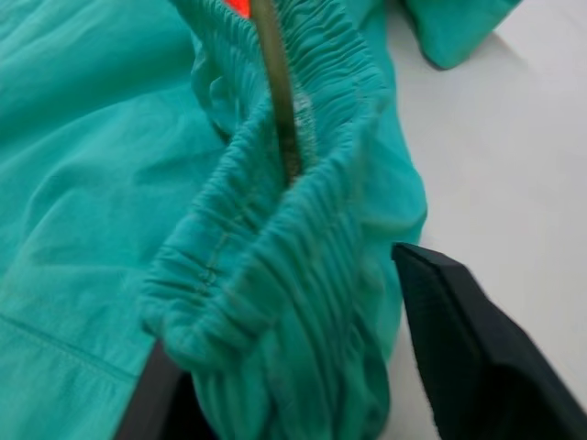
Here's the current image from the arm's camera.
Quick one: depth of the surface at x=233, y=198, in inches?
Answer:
2.8
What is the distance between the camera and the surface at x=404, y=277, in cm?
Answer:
8.9
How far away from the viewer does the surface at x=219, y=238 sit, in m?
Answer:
0.067
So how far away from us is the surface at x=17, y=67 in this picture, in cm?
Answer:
15.6
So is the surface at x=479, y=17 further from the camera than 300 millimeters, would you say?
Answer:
no
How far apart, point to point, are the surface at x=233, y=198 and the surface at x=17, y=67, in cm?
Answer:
15.1
